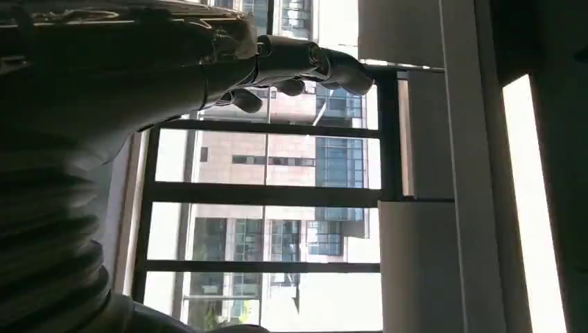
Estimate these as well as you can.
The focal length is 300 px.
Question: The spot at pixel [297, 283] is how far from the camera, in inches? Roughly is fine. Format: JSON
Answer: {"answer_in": 92}

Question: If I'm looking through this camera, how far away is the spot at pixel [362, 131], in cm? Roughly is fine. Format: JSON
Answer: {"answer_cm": 261}

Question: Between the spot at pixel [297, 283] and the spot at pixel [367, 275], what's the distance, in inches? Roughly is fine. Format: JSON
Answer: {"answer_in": 22}

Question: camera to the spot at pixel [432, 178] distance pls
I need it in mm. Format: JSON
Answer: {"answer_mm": 2409}

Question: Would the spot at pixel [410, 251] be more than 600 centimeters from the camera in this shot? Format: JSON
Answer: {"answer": false}

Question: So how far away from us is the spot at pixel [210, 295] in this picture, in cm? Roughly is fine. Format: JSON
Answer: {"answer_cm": 228}

